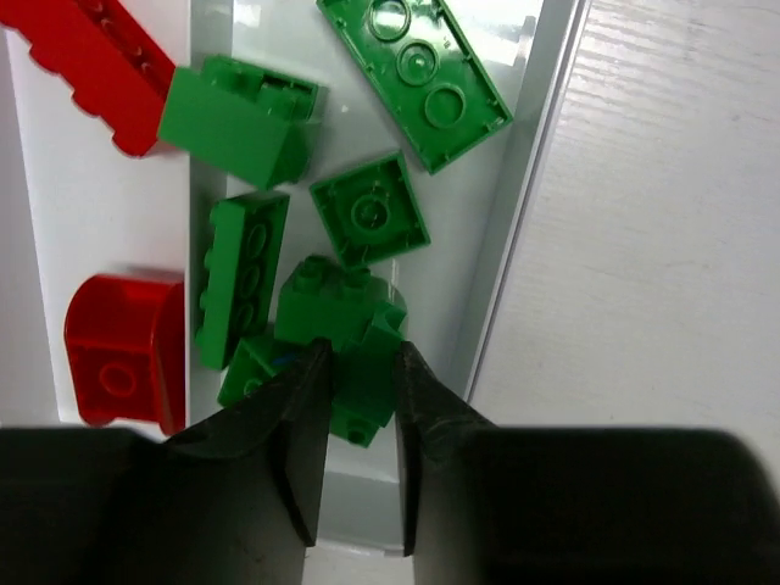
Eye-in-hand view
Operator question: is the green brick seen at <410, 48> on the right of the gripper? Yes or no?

Yes.

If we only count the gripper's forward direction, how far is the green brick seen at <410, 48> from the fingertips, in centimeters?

7.4

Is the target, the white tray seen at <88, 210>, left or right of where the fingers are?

left

